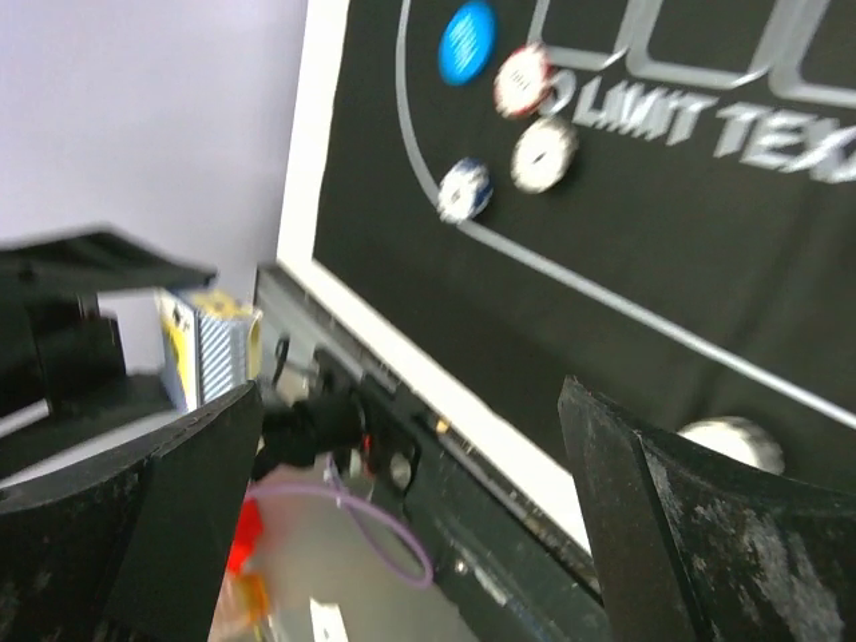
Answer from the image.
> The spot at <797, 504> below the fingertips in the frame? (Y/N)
Y
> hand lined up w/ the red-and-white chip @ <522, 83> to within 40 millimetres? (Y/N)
N
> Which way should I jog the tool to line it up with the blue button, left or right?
right
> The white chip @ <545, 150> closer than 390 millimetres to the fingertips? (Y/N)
Y
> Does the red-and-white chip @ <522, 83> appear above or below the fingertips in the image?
above
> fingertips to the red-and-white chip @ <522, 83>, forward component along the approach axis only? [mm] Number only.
259
